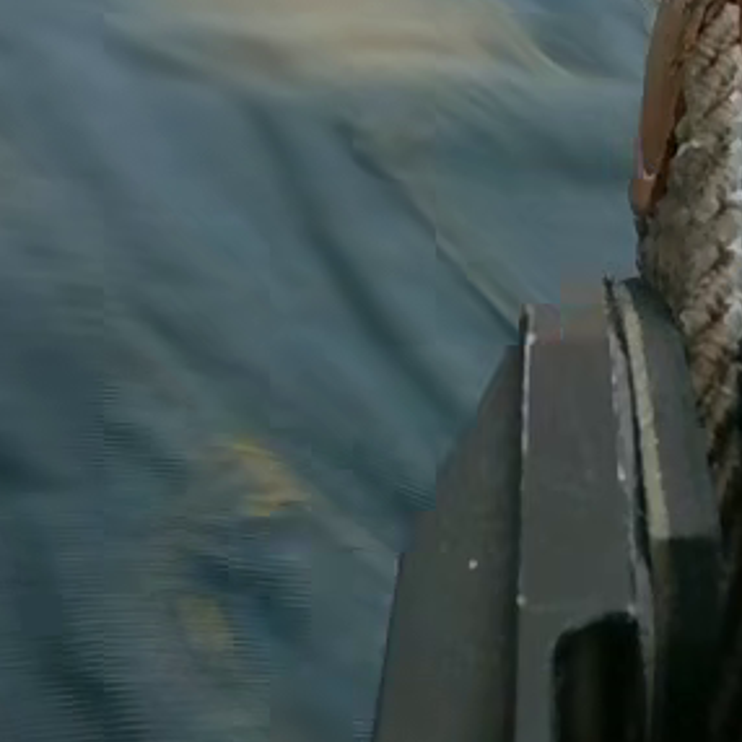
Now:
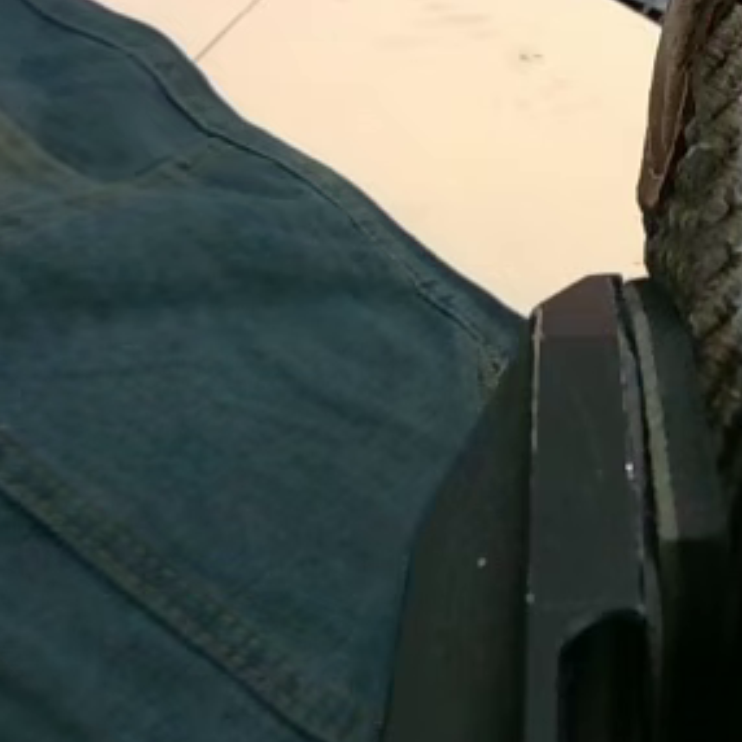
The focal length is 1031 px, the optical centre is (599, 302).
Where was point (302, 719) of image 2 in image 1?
hidden
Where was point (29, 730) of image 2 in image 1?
hidden
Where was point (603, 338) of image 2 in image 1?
on the gripper
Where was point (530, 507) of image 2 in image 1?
on the gripper
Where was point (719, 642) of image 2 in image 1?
on the gripper
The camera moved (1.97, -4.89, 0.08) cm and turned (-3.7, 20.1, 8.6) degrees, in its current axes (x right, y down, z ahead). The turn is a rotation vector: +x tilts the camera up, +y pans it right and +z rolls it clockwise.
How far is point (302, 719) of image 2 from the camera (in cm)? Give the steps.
In image 1: hidden, so can't triangulate
Depth by eye ≈ 23.2 cm
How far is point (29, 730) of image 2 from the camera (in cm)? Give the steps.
In image 1: hidden, so can't triangulate
Depth by eye ≈ 20.6 cm
